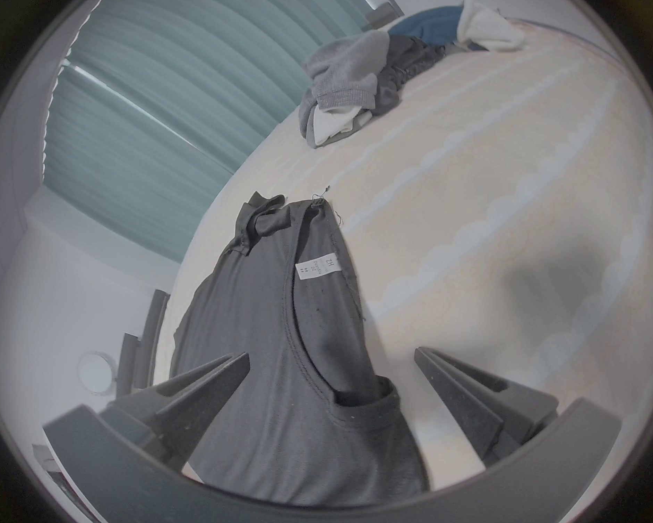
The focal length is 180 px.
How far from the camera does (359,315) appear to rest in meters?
0.113

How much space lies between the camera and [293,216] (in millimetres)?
185

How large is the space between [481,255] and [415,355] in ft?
0.215

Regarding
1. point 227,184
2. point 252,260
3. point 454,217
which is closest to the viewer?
point 454,217

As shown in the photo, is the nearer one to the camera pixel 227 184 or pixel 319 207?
pixel 319 207

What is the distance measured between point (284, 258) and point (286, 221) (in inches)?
1.88

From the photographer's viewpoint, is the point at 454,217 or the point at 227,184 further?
the point at 227,184

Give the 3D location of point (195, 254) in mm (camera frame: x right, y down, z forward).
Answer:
(-587, -32, 698)

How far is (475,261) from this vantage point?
81 mm

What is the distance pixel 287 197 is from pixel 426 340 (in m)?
0.257

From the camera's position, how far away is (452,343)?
7.4 cm

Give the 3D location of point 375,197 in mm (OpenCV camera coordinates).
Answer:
(43, -56, 149)

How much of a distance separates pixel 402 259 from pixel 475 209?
0.191 feet

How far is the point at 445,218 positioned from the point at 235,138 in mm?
1647

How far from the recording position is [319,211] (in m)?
0.181

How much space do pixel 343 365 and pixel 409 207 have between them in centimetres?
11.7

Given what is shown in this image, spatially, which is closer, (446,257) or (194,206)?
(446,257)

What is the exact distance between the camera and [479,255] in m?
0.081

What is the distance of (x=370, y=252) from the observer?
0.129 meters

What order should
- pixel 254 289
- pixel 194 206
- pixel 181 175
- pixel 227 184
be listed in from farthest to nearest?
pixel 194 206, pixel 181 175, pixel 227 184, pixel 254 289

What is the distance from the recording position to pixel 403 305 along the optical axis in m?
0.099

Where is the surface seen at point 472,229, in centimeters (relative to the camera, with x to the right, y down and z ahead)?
(8.7, -1.9, 8.8)

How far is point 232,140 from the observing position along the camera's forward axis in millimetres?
1183
